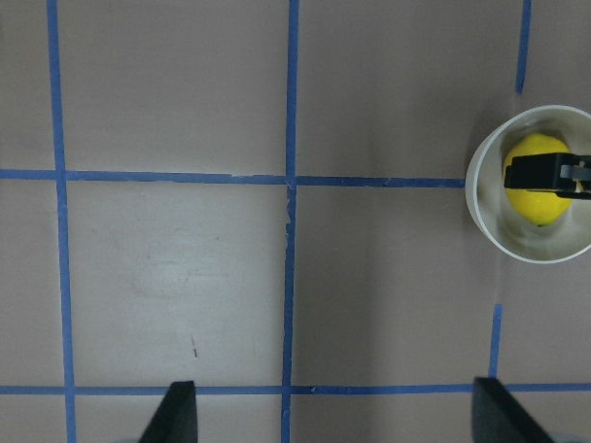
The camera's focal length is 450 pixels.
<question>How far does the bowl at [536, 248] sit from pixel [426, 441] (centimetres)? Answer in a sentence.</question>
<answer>The bowl at [536, 248] lies at a distance from pixel [426, 441] of about 26.0 cm.</answer>
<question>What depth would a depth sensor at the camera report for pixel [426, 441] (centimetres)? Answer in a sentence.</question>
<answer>From the lens, pixel [426, 441] is about 53.0 cm away.</answer>
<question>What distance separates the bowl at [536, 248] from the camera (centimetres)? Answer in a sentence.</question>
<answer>The photo places the bowl at [536, 248] at a depth of 46.8 cm.</answer>
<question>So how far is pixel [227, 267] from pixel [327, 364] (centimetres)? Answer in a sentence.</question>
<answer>Measured point to point, pixel [227, 267] and pixel [327, 364] are 15.9 cm apart.</answer>
